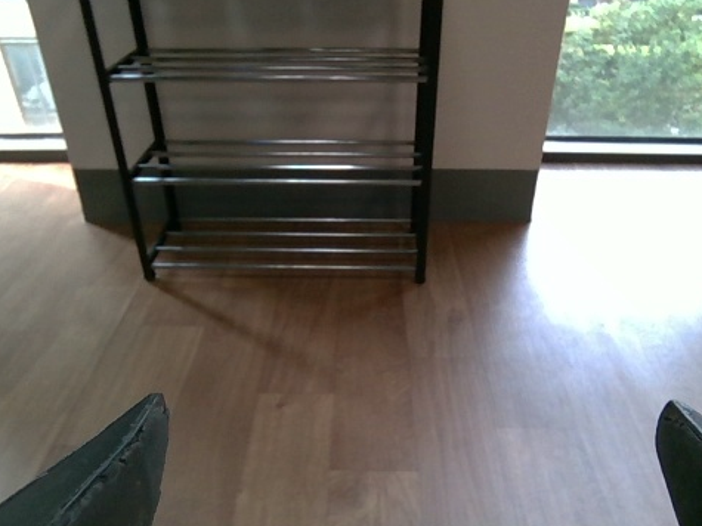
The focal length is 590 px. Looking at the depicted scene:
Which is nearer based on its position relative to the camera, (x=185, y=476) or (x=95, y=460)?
(x=95, y=460)

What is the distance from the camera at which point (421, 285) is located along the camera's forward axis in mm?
1041

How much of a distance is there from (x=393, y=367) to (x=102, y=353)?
43.6cm

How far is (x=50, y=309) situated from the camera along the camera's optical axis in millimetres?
979

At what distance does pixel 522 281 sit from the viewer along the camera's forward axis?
3.454 ft

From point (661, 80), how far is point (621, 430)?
3.574 feet

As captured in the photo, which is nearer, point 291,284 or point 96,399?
point 96,399

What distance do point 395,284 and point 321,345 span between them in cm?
21.1

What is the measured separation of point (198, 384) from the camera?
82.9 cm

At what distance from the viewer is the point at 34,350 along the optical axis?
89.0 centimetres

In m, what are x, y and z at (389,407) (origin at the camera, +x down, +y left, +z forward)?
(0.195, -0.052, 0.790)

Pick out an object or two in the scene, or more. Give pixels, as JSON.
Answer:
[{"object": "shoe rack", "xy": [280, 160]}]

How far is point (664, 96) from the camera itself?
58.95 inches

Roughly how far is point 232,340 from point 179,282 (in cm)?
20.3

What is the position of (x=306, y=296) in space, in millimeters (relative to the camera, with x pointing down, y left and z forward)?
(58, 76, 1016)

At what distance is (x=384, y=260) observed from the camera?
111.5 centimetres

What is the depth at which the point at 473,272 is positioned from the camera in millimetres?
1078

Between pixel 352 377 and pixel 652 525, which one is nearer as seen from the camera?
pixel 652 525
